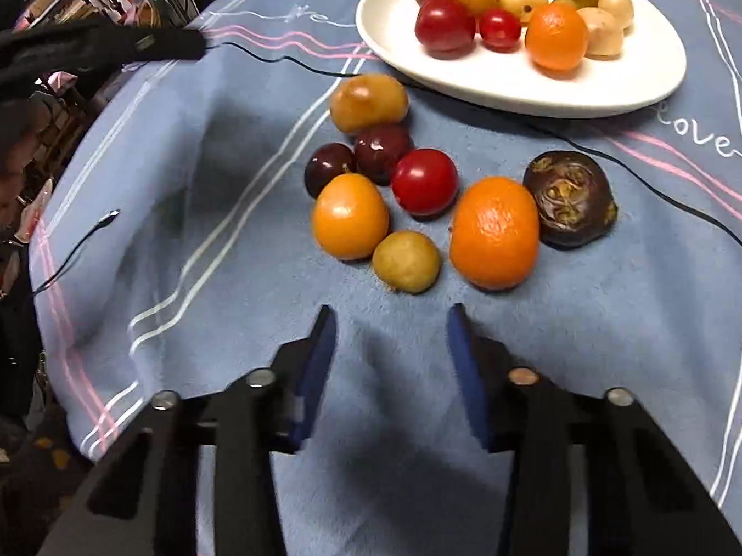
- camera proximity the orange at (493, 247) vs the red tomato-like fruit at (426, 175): The orange.
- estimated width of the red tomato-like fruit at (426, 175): 3.1cm.
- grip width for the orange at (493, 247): 3.3cm.
